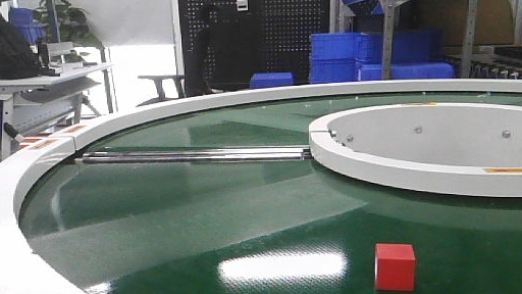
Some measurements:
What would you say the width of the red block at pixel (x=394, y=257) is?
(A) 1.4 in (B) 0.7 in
(A) 1.4 in
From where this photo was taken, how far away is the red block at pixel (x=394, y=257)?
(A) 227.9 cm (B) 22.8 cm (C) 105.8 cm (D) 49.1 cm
(D) 49.1 cm
